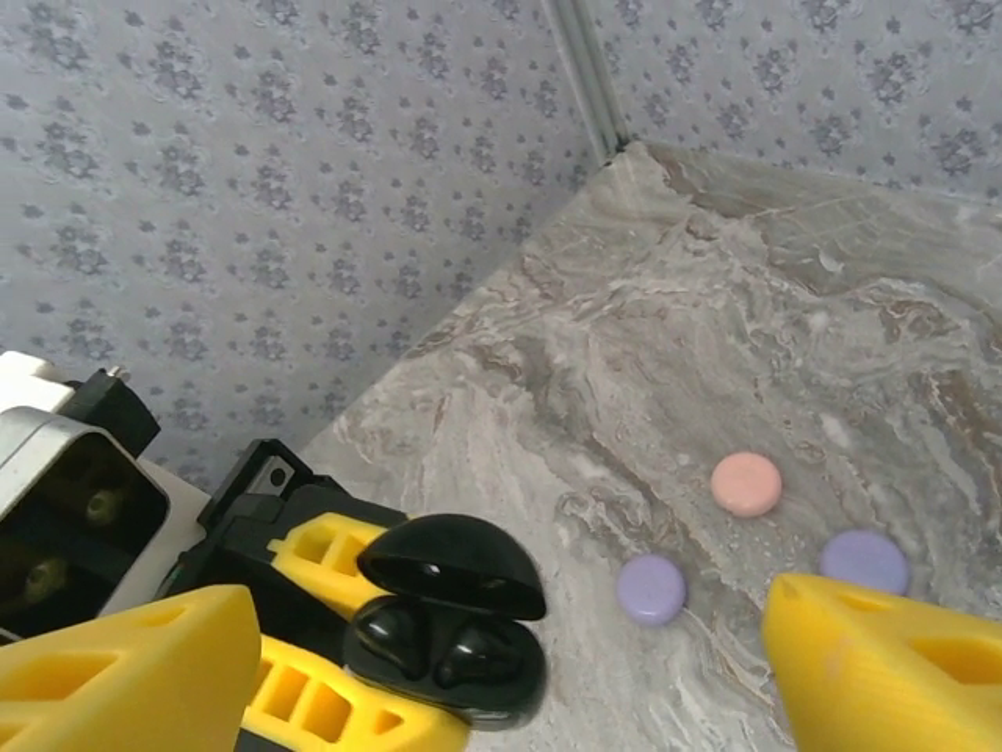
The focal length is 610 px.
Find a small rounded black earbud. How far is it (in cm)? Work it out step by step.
Location: (395, 633)
Opposite edges: (360, 640), (429, 640)
Size in pixels = 429 − 360 = 69 px
True size ≈ 1.6 cm
Distance = focal length × true size / size in pixels = 610 × 1.6 / 69 = 14.1 cm
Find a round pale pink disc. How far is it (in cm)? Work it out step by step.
Location: (746, 484)
Opposite edges: (711, 484), (780, 484)
Size in pixels = 780 − 711 = 69 px
True size ≈ 4.7 cm
Distance = focal length × true size / size in pixels = 610 × 4.7 / 69 = 41.6 cm
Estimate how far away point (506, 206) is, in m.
0.820
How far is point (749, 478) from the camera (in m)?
0.446
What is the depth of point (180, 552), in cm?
18.2
